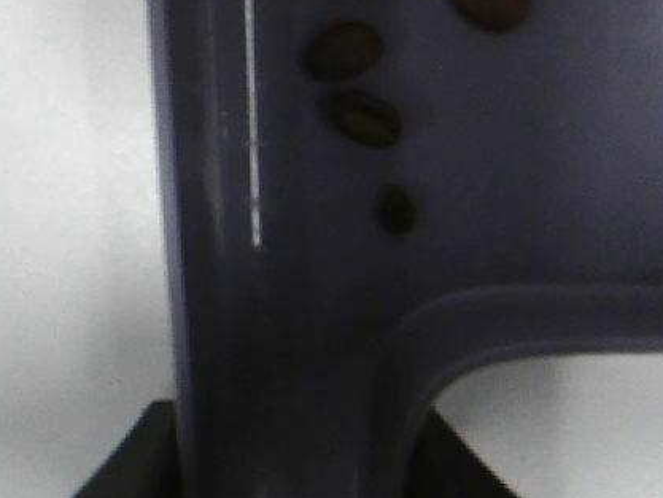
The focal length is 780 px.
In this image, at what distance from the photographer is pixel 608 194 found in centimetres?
12.4

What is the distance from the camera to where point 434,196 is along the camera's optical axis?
0.120m

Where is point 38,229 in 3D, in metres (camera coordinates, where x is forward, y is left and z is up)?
(0.116, 0.044, 0.003)

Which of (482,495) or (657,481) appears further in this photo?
(657,481)

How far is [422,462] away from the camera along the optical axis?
9.9cm

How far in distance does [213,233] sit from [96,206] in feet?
0.059

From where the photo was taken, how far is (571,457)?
0.427 ft

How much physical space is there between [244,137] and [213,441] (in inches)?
1.85

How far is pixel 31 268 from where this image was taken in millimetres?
117

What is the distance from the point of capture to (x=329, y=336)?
12.1 centimetres

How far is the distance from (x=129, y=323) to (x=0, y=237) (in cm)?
2.3

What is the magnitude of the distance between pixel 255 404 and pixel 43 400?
0.110 ft

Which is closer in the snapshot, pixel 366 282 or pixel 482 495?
pixel 482 495

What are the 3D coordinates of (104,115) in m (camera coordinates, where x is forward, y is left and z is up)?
(0.113, 0.033, 0.019)

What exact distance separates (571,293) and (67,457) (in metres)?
0.084

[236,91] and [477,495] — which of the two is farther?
[236,91]

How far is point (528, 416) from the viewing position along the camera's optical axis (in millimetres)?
128

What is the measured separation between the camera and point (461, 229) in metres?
0.121

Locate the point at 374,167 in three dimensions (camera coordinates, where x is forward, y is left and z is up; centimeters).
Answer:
(11.7, -0.6, 1.2)

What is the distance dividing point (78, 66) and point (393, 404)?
0.068 meters

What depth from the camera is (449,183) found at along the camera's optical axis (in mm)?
120
